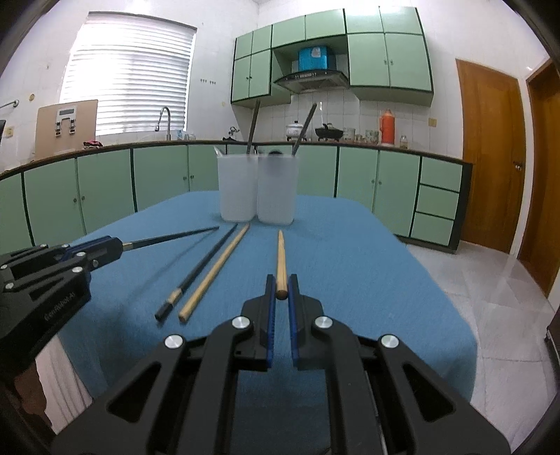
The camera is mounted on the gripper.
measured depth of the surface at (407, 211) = 154.8 centimeters
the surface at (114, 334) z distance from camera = 11.8 centimeters
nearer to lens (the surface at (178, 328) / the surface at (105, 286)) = The surface at (178, 328)
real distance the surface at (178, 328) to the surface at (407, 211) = 180.8 centimeters
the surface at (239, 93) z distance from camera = 225.2 centimeters
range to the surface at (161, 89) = 158.6 centimeters
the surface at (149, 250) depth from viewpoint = 26.2 centimeters
